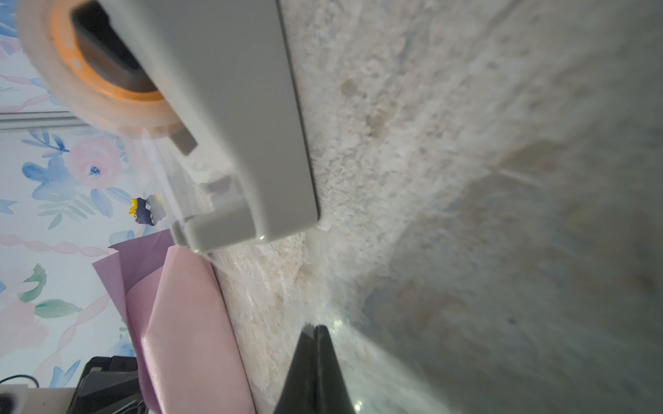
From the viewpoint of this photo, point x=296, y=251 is 0.12 metres away.
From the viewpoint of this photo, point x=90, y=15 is 0.07 metres away.
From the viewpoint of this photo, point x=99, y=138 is 0.70 metres away.
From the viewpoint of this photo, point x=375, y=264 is 0.08 metres away.
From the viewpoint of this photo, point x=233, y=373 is 0.25 metres away.
